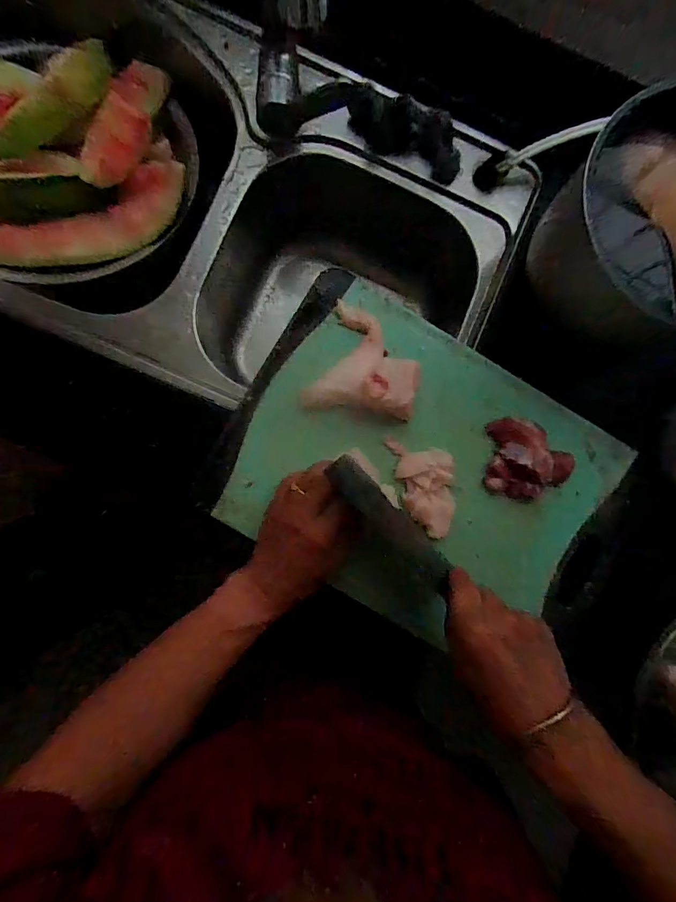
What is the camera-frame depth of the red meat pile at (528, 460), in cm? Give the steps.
Opposite edges: (486, 466), (574, 466)
Physical size across the view ~ 9.4 cm
Apparent size = 574 - 486 = 88 px
Focal length ~ 410 px
Depth = focal length * physical size / apparent size = 410 * 9.4 / 88 = 43.8 cm
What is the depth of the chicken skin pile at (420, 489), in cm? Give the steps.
Opposite edges: (386, 439), (444, 537)
Physical size across the view ~ 12.1 cm
Apparent size = sqrt((444 - 386)**2 + (537 - 439)**2) = 114 px
Depth = focal length * physical size / apparent size = 410 * 12.1 / 114 = 43.5 cm
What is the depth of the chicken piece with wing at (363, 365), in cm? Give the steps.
Opposite edges: (358, 307), (318, 409)
Physical size across the view ~ 11.5 cm
Apparent size = sqrt((358 - 318)**2 + (409 - 307)**2) = 110 px
Depth = focal length * physical size / apparent size = 410 * 11.5 / 110 = 42.9 cm
